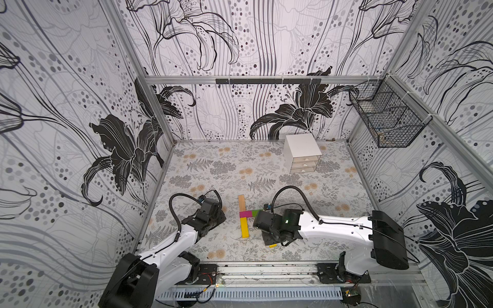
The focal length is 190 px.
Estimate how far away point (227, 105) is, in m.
1.081
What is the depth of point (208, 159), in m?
1.144
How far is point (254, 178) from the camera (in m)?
1.058
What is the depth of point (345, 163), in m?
1.126
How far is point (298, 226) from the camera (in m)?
0.526
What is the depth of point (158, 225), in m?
0.891
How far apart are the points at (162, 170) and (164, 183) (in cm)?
14.5
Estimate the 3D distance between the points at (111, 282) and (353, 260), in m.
0.661
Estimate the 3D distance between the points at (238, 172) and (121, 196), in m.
0.564
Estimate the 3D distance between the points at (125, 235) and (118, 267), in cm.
50.1
